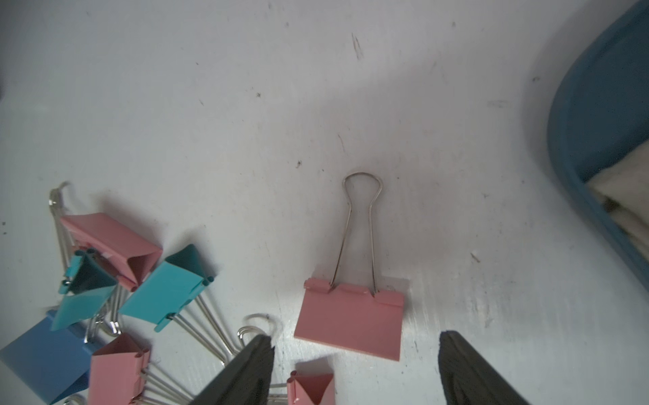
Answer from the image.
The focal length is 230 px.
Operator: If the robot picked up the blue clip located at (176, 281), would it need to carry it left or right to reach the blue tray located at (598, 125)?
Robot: right
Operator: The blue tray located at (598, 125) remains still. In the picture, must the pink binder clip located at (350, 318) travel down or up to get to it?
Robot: up
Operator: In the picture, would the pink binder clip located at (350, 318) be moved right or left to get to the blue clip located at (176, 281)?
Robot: left
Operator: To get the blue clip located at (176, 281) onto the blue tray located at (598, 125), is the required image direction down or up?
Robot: up
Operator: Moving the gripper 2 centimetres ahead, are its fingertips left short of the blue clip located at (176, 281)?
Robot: yep
